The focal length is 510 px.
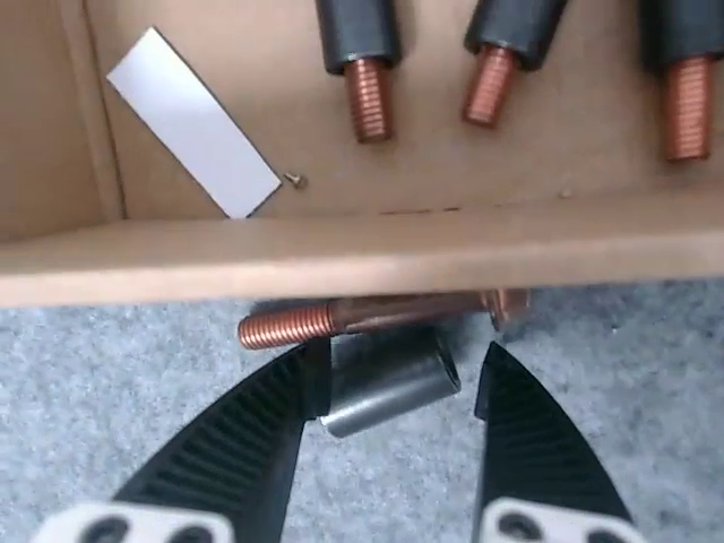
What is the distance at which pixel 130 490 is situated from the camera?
7.9cm

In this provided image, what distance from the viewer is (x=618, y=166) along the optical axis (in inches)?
4.69

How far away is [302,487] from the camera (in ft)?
0.489

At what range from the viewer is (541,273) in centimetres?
6.1

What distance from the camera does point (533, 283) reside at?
62 mm

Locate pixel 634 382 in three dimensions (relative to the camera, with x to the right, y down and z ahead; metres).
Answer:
(0.066, 0.028, 0.130)

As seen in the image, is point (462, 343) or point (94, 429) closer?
point (462, 343)

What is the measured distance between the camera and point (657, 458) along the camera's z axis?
13.2 centimetres

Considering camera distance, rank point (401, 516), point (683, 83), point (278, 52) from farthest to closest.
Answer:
point (401, 516)
point (278, 52)
point (683, 83)

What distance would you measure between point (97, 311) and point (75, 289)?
0.087 meters

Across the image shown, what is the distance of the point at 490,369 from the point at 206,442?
0.064 m

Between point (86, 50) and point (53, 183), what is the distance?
0.038 meters

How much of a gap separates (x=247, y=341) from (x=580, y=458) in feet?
0.277

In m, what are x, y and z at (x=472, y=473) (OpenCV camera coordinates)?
(0.027, 0.055, 0.141)

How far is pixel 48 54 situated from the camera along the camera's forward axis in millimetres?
118

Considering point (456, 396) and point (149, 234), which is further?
point (456, 396)

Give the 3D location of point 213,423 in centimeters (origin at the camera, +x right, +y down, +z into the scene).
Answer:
(-3.0, 2.9, 9.7)

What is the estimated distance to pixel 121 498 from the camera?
0.077 m

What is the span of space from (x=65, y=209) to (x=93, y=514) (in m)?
0.075

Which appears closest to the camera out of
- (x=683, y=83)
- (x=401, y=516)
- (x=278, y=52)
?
(x=683, y=83)

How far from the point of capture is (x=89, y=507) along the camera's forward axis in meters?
0.073

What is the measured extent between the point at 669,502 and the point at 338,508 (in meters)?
0.089

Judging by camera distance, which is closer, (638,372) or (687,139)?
(687,139)
